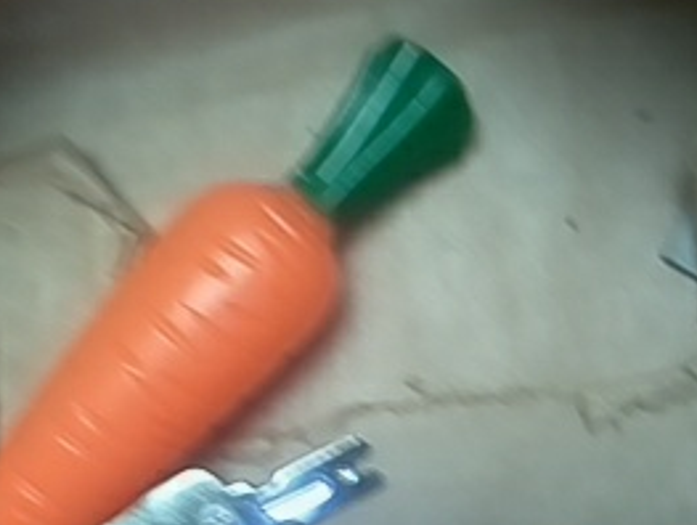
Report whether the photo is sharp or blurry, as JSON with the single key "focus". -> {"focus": "blurry"}
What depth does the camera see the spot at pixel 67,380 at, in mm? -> 135 mm.
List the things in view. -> A toy carrot with a green top, a shiny metallic-looking object at the bottom edge, and a wrinkled pale surface are in view.
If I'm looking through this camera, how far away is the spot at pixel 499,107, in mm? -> 159 mm.
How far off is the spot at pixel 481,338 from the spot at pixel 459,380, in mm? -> 8 mm.
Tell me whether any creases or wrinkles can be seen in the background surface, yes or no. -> Yes, there are creases.
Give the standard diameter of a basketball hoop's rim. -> A standard basketball rim is 18 inches (about 46 cm) in diameter.
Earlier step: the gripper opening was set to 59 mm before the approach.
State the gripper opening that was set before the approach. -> The gripper opening was set to 59 mm.
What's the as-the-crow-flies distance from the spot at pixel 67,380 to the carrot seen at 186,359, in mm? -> 20 mm.
